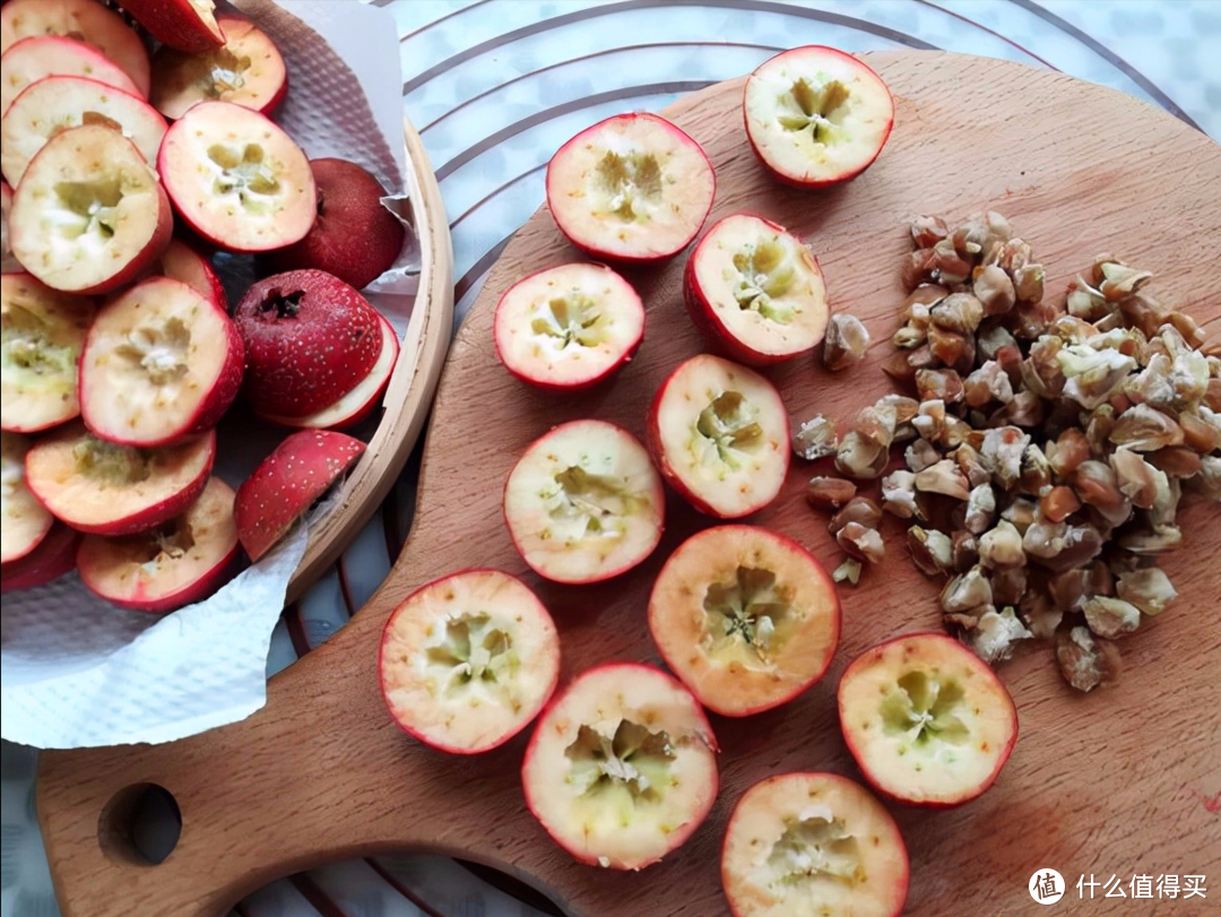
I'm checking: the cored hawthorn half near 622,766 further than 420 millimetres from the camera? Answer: No.
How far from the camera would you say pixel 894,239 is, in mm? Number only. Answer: 245
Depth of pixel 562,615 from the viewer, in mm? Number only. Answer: 231
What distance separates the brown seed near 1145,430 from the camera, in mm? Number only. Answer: 225
